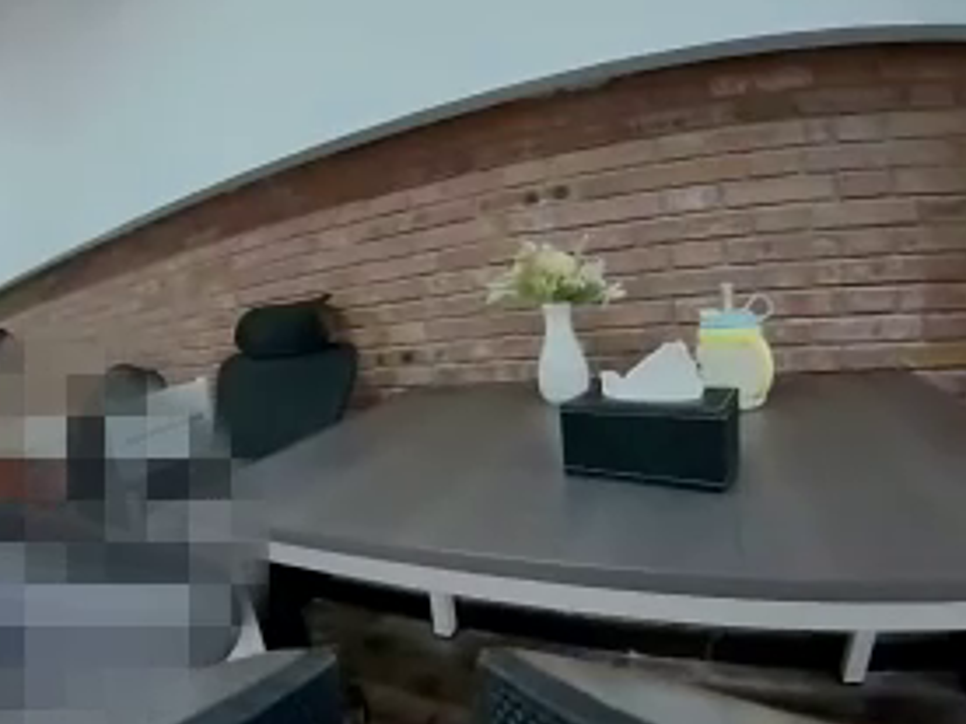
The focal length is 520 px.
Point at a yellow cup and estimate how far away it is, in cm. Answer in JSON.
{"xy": [736, 351], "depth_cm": 79.4}
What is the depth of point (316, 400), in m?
1.30
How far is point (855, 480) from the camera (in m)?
0.50
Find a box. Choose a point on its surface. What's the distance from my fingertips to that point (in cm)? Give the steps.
Where the fingertips would meet: pixel (382, 635), depth ≈ 10.7 cm
Box: pixel (649, 435), depth ≈ 58.7 cm
Forward = object depth - fingertip depth = 58.7 - 10.7 = 48.0 cm
Right of the fingertips ≈ 28.3 cm
Down from the fingertips ≈ 0.2 cm
Total distance = √(forward² + right² + down²) = √(48.0² + 28.3² + 0.2²) = 55.7 cm
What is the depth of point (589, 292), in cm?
98.1
